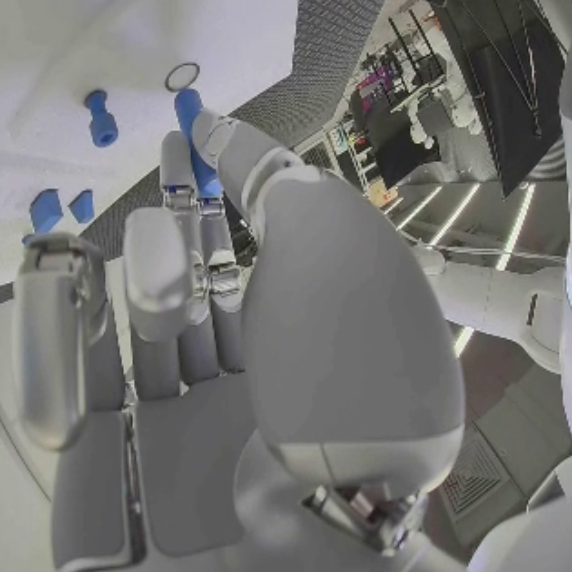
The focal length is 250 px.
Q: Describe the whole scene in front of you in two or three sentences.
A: Your grey robotic hand reaches over a pale surface, with a blue piece held between the thumb and a finger. A few other blue pieces and a thin ring lie on the surface nearby. Beyond it is an indoor workspace with dark panels, cluttered shelves and bright strips of light.
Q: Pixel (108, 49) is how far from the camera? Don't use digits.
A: six centimetres
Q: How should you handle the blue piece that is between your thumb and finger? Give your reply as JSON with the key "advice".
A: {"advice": "Keep a steady, gentle pinch on it and move slowly so that it doesn't slip or twist."}
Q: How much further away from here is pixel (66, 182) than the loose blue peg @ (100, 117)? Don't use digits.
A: four centimetres
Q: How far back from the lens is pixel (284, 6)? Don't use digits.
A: ten centimetres
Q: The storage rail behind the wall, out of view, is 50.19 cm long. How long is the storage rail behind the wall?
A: The storage rail is 50.19 cm long.
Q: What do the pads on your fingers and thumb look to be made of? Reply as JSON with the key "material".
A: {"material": "smooth grey plastic or rubber"}
